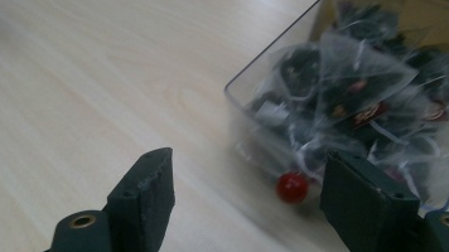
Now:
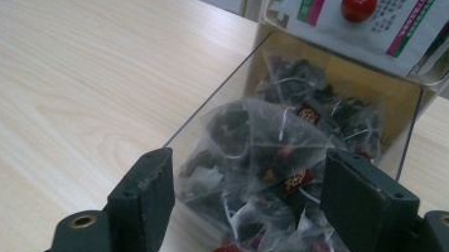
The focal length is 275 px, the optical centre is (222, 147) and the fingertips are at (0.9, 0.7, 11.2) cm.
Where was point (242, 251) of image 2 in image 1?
[311, 176]
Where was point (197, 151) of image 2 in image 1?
[262, 92]
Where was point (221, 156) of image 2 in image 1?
[286, 98]
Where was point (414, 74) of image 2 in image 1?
out of view
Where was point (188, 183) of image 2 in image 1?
[255, 116]
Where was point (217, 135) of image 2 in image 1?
[284, 75]
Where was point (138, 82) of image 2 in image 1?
[196, 39]
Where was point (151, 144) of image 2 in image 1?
[212, 92]
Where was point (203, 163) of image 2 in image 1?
[270, 99]
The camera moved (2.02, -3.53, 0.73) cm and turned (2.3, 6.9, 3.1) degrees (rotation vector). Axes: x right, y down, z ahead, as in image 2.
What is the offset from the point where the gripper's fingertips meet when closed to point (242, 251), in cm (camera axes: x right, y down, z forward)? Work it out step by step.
Same point in image 1: (311, 176)
Lens distortion: small
Without the rotation = (311, 176) rotated by (-2.3, -6.9, -3.1) degrees = (278, 182)
Disparity in y = 182 - 251 = -69 px
Pixels from centre = 182 - 147 = 35 px
Depth = (focal length * move down - pixels from centre * move ahead) / disparity = (275 * (-3.53) - 35 * 0.73) / (-69) = (-970.75 - 25.55) / (-69) = -996.3 / (-69) = 14.4 cm
Right of the camera = (x - centre x) * depth / focal length = (242 - 222) * 14.4 / 275 = 1.0 cm
Down from the camera = (y - centre y) * depth / focal length = (251 - 147) * 14.4 / 275 = 5.4 cm
Offset = (right, down, depth) - fingertips = (1.0, 5.4, 14.4) - (0.9, 0.7, 11.2) = (0.1, 4.7, 3.2) cm
Between the fingers? no
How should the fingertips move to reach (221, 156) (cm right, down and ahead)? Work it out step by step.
Same point in image 1: (286, 98)
Lens distortion: small
Without the rotation = (286, 98) rotated by (-2.3, -6.9, -3.1) degrees = (249, 108)
Disparity in y = 108 - 156 = -48 px
Pixels from centre = 108 - 147 = -39 px
Depth = (focal length * move down - pixels from centre * move ahead) / disparity = (275 * (-3.53) - (-39) * 0.73) / (-48) = (-970.75 - (-28.47)) / (-48) = -942.28 / (-48) = 19.6 cm
Right of the camera = (x - centre x) * depth / focal length = (221 - 222) * 19.6 / 275 = -0.1 cm
Down from the camera = (y - centre y) * depth / focal length = (156 - 147) * 19.6 / 275 = 0.6 cm
Offset = (right, down, depth) - fingertips = (-0.1, 0.6, 19.6) - (0.9, 0.7, 11.2) = (-1.0, -0.1, 8.4) cm
Between the fingers? no
